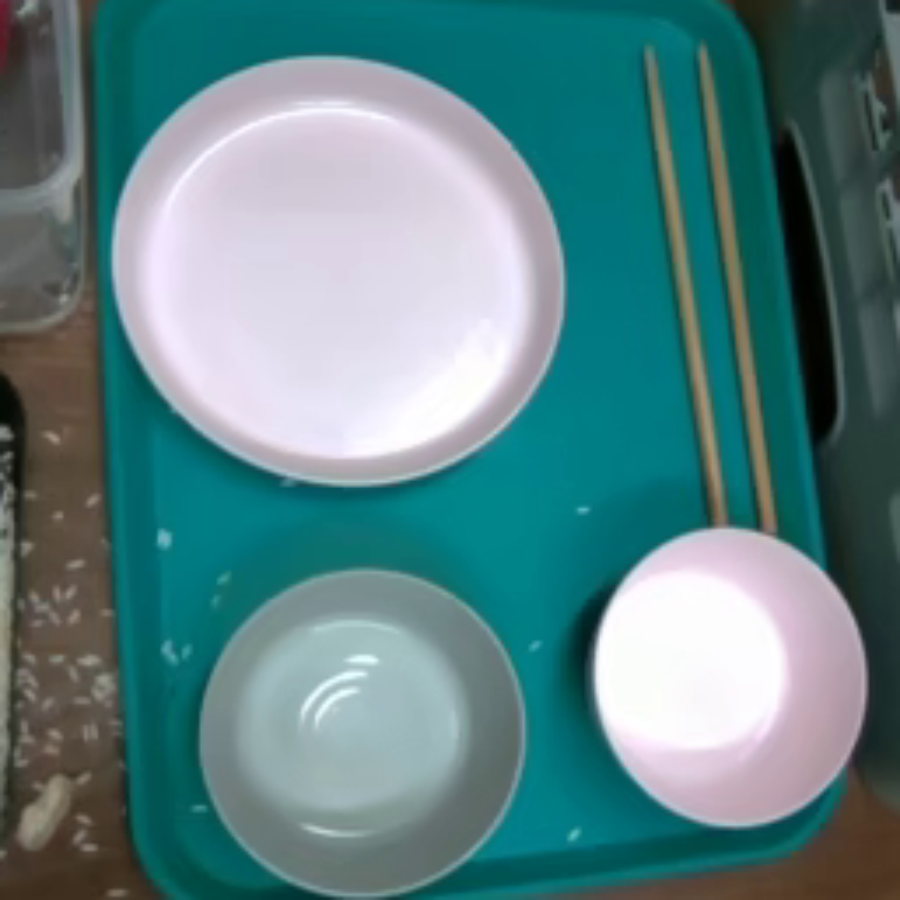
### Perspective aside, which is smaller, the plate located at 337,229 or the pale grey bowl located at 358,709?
The pale grey bowl

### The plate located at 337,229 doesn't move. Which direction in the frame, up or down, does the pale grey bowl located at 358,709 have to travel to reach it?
Up

